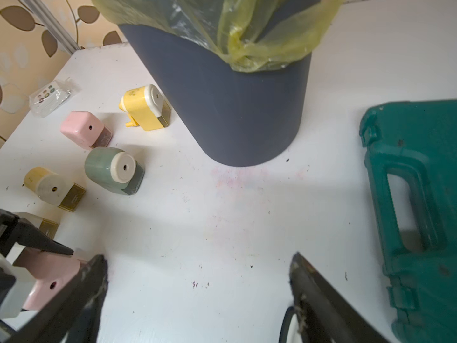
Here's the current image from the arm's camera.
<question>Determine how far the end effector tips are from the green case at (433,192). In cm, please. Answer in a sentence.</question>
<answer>The green case at (433,192) is located 26.1 centimeters from the end effector's fingertips.</answer>
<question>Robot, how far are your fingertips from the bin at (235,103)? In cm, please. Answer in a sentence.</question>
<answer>Measured at the fingertips, my distance to the bin at (235,103) is 17.0 centimeters.</answer>
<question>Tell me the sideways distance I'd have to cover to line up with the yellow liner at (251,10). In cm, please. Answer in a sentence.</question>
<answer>The arm's lateral step to align the jaws with the yellow liner at (251,10) is 3.3 centimeters right.</answer>
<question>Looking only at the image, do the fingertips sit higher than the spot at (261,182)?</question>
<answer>No.</answer>
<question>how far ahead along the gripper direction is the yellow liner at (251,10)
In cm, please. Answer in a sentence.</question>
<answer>Projected onto the approach axis, the distance from the fingertips to the yellow liner at (251,10) comes to 10.2 centimeters.</answer>
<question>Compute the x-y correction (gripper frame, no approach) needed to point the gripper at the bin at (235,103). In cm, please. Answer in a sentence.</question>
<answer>Aligning the claw with the bin at (235,103) in the tool frame takes 3.8 centimeters right and 2.6 centimeters up.</answer>
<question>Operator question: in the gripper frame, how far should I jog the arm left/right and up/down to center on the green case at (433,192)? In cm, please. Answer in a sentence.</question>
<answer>In the gripper frame, pointing the fingers straight at the green case at (433,192) calls for a shift of 23.2 centimeters right and 4.3 centimeters down.</answer>
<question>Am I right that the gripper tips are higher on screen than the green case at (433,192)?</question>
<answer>No.</answer>
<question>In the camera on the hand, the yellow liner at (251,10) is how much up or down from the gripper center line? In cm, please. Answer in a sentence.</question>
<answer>The up/down offset of the yellow liner at (251,10) from the tool axis, in the gripper's own frame, is 10.1 centimeters up.</answer>
